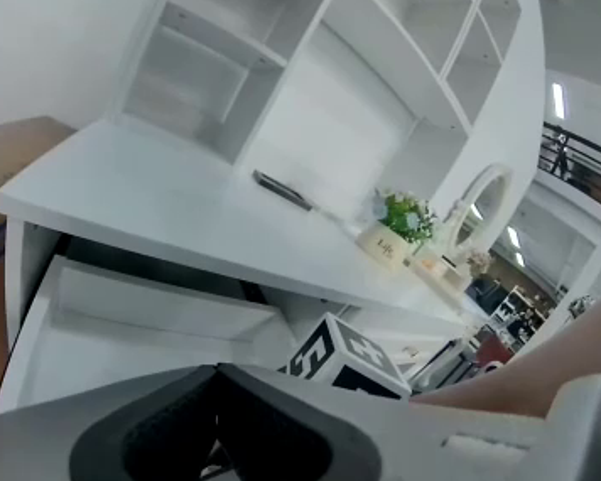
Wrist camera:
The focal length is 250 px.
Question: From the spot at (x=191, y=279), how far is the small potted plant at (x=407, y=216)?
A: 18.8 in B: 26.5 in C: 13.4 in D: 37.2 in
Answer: A

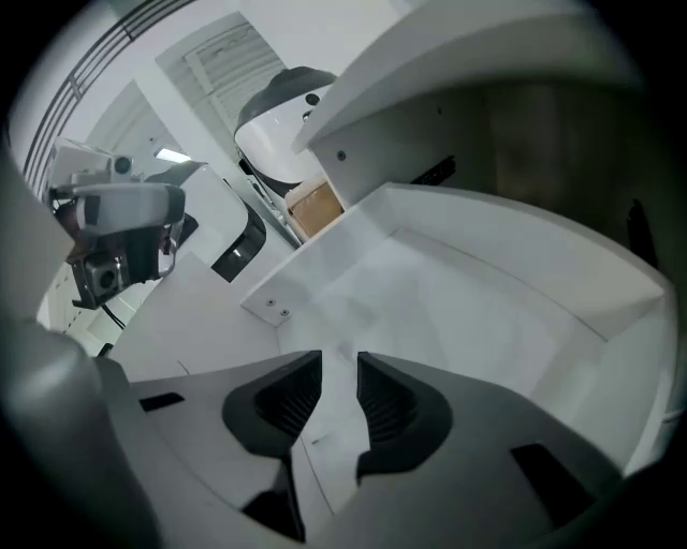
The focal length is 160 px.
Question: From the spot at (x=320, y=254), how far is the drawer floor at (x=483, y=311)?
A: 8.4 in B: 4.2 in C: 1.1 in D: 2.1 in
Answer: A

